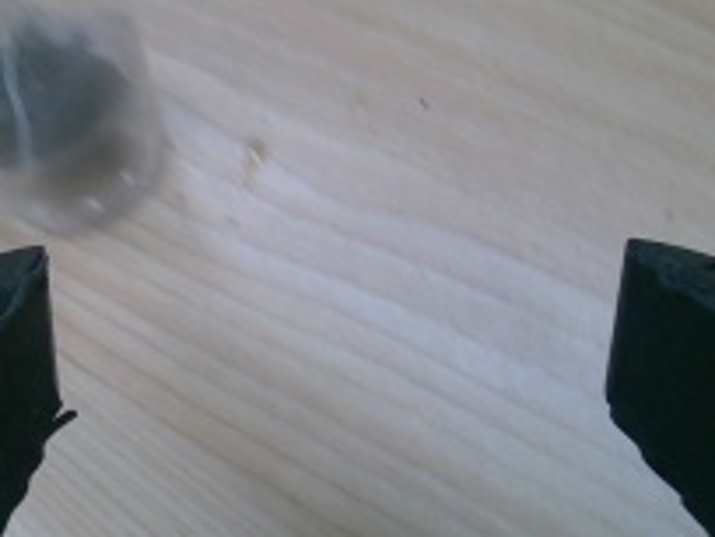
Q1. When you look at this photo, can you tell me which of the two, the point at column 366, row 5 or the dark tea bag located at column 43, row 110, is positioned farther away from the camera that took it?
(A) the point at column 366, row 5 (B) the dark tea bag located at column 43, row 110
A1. (A) the point at column 366, row 5

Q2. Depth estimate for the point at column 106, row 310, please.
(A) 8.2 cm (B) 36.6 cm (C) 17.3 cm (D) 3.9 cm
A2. (C) 17.3 cm

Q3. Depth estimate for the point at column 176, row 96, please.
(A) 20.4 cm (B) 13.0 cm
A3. (A) 20.4 cm

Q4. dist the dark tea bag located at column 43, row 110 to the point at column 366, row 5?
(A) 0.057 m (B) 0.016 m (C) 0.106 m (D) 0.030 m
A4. (C) 0.106 m

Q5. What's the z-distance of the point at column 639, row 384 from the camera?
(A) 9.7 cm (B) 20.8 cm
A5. (A) 9.7 cm

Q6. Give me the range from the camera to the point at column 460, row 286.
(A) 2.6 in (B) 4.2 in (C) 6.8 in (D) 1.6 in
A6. (C) 6.8 in

